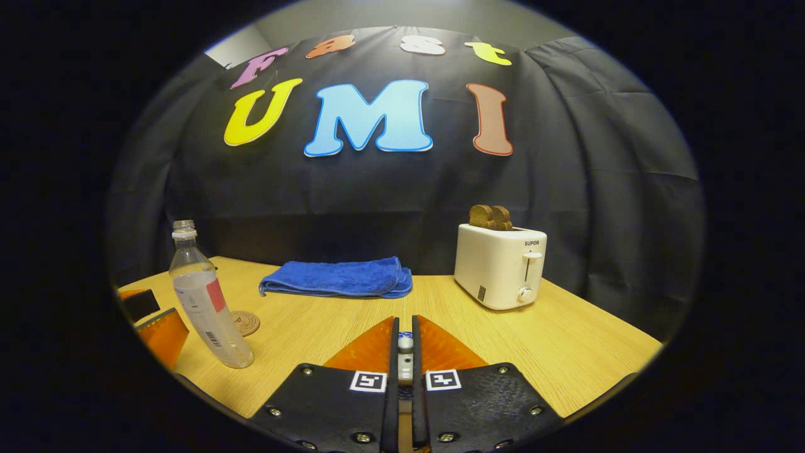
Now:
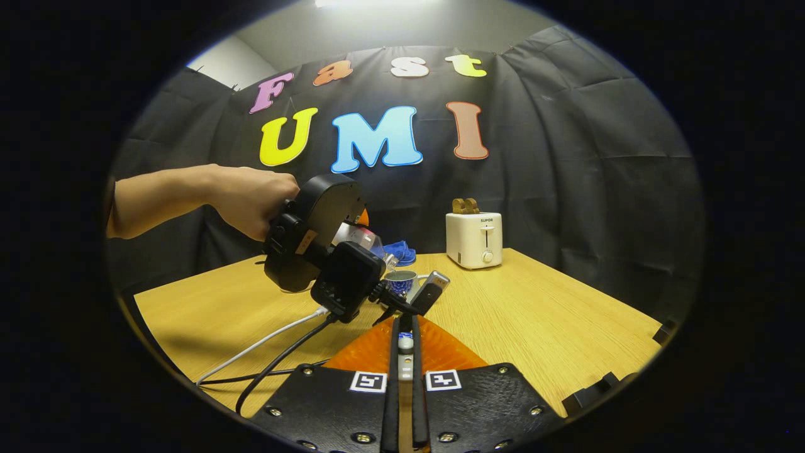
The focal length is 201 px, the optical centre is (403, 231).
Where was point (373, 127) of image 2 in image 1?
[369, 100]
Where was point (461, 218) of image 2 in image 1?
[493, 235]
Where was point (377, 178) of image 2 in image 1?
[364, 167]
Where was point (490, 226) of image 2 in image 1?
[536, 253]
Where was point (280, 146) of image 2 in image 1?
[249, 121]
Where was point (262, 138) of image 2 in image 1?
[232, 113]
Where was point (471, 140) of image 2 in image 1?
[495, 131]
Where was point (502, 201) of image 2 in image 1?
[526, 211]
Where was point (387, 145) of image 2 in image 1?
[385, 123]
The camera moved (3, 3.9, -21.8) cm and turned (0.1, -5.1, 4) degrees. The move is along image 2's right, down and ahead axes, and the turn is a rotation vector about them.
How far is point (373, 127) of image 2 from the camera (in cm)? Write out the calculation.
Same point in image 1: (369, 100)
Lens distortion: too large to triangulate
Depth ≈ 71.9 cm
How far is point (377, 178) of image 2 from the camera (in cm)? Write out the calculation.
Same point in image 1: (364, 167)
Lens distortion: too large to triangulate
Depth ≈ 73.5 cm
